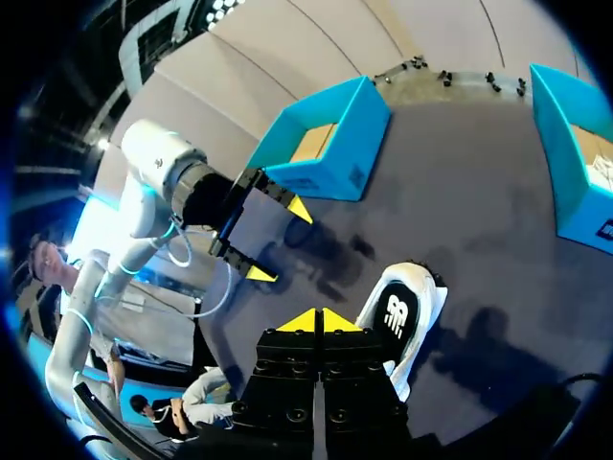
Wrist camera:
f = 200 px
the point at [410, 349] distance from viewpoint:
0.188 meters
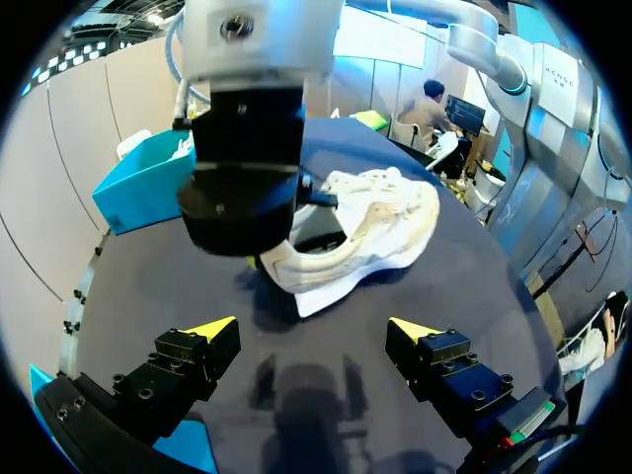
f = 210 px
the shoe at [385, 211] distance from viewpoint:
0.232 meters
